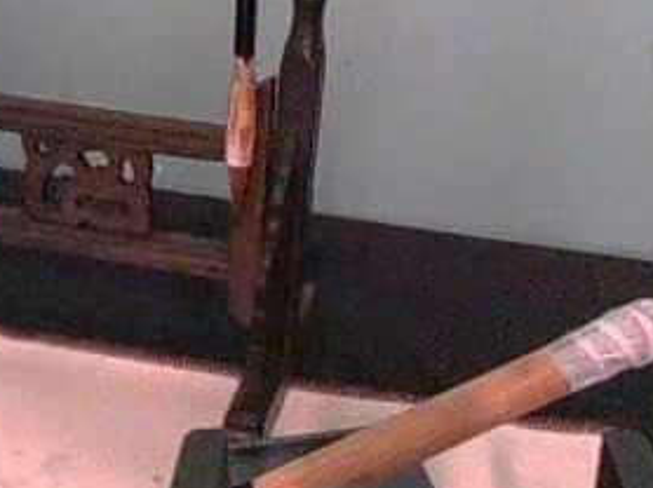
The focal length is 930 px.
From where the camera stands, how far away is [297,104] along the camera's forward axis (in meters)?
0.305

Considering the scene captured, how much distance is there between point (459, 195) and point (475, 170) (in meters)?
0.018

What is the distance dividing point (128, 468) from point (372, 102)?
23.4 centimetres

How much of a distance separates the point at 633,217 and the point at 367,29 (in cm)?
17.2

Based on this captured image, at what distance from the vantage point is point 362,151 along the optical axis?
1.625 feet

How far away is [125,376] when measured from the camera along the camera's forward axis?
368 millimetres

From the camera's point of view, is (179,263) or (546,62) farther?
(546,62)

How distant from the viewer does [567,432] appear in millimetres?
355

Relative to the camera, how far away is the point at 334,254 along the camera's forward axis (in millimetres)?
472

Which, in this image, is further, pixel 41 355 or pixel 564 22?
pixel 564 22

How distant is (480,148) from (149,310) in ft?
0.625

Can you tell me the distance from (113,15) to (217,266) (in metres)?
0.204

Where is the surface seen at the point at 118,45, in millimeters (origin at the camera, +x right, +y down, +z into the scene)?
(-111, -107, 493)

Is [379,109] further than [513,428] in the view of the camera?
Yes

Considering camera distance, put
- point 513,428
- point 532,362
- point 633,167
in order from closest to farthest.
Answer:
point 532,362 < point 513,428 < point 633,167

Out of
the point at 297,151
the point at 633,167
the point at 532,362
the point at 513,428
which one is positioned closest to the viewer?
the point at 532,362

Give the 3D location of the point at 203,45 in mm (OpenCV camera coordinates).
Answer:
(-65, -105, 484)

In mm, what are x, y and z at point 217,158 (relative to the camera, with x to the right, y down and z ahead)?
(-37, -30, 320)

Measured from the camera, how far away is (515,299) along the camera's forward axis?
44.3 cm

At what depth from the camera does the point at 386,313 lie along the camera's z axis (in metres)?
0.426

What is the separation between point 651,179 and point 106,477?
30.7 cm

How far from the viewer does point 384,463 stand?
222 millimetres

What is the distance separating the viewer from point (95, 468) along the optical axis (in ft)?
1.070
